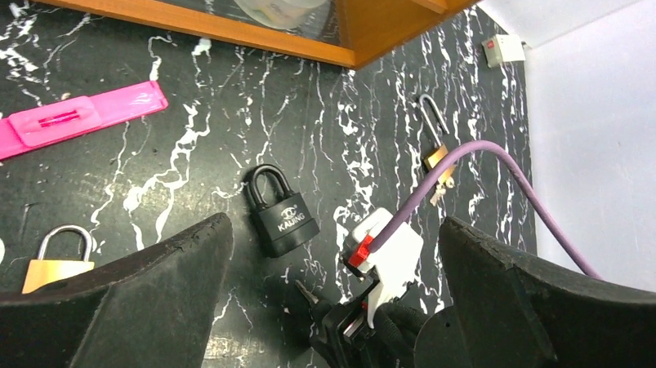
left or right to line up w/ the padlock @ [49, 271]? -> Left
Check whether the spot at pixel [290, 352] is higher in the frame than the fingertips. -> No
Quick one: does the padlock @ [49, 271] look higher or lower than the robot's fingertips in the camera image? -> Lower
